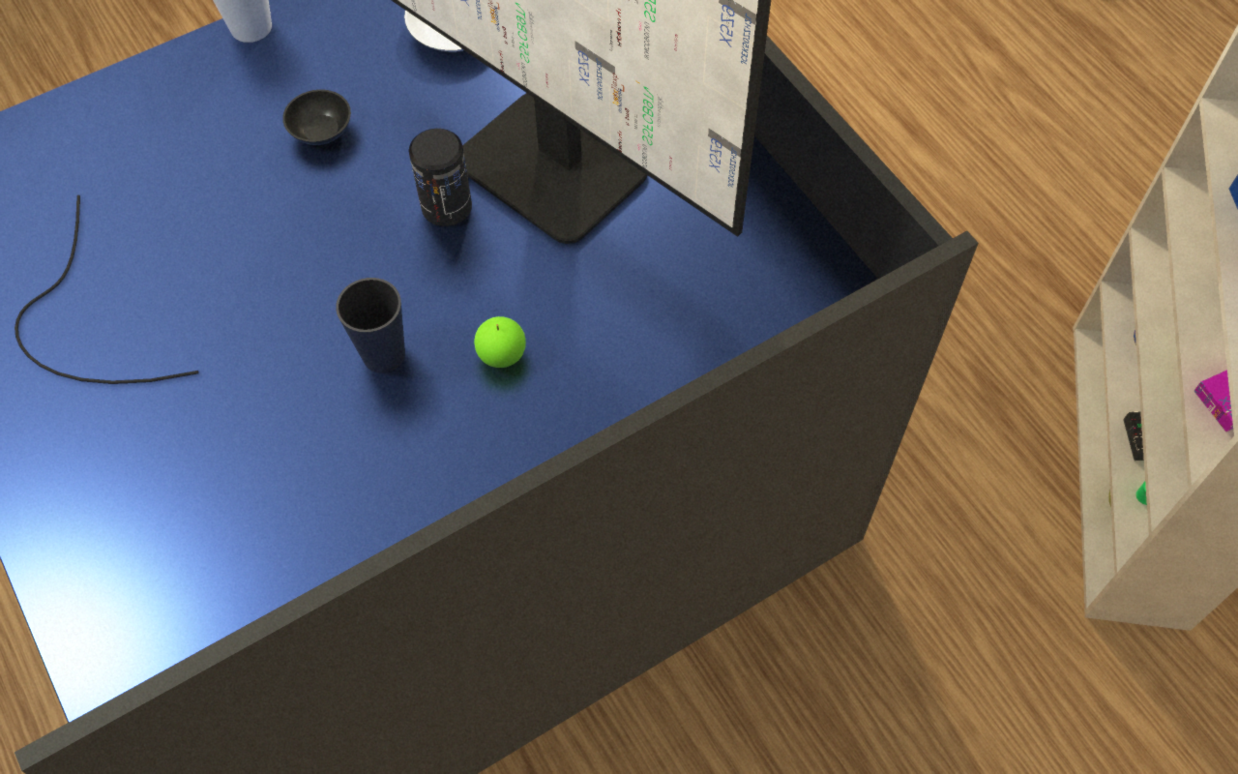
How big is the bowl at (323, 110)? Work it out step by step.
True size ≈ 8.2 cm
Opposite edges: (296, 138), (339, 95)
Size in pixels = √((339 - 296)² + (138 - 95)²) = 61 px
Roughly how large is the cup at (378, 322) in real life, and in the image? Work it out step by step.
True size ≈ 11.3 cm
Opposite edges: (355, 281), (401, 362)
Size in pixels = √((401 - 355)² + (362 - 281)²) = 93 px
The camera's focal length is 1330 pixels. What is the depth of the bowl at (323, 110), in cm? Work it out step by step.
Distance = focal length × true size / size in pixels = 1330 × 8.2 / 61 = 178.8 cm
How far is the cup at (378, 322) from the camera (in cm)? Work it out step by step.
Distance = focal length × true size / size in pixels = 1330 × 11.3 / 93 = 161.6 cm
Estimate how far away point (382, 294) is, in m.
1.562
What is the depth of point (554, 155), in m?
1.747
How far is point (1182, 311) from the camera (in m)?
1.860
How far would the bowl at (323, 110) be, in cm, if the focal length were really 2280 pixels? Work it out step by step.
Distance = focal length × true size / size in pixels = 2280 × 8.2 / 61 = 306.5 cm
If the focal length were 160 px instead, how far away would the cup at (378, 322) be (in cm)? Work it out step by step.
Distance = focal length × true size / size in pixels = 160 × 11.3 / 93 = 19.4 cm
